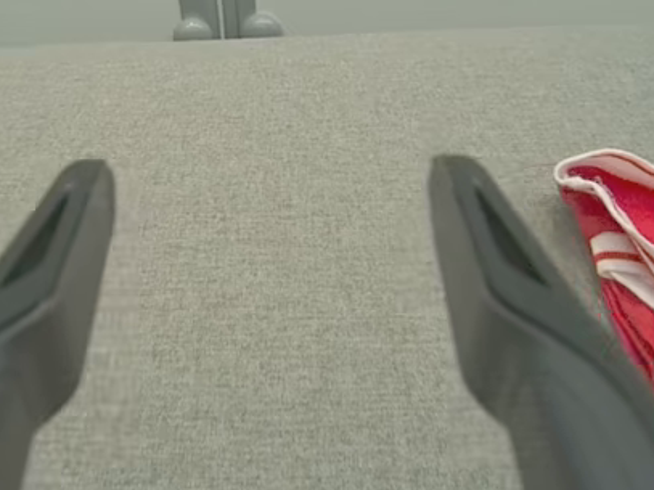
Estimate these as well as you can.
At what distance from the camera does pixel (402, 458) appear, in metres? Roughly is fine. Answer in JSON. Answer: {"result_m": 0.24}
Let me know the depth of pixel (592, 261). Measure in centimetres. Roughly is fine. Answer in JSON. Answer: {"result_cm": 30}
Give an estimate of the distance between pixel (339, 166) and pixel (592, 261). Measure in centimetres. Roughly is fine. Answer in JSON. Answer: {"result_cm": 11}
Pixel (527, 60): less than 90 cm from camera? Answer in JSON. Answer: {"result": true}
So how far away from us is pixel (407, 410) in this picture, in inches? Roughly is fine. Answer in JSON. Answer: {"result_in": 10}
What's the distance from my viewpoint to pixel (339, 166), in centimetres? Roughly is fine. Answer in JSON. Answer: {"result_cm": 34}
